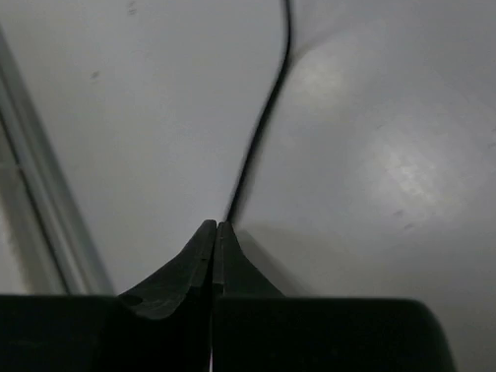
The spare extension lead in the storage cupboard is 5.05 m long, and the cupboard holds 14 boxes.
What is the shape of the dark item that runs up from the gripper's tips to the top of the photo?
Long, thin and slightly curved
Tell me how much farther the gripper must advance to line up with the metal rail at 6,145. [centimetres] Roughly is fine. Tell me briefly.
9 centimeters forward.
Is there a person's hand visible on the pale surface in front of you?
No, there is no hand in view.
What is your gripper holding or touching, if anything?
Apparently the end of a thin black cable
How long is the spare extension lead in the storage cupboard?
5.05 m
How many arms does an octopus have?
Eight
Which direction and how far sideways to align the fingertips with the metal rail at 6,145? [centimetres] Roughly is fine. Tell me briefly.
It comes to 13 centimeters left.
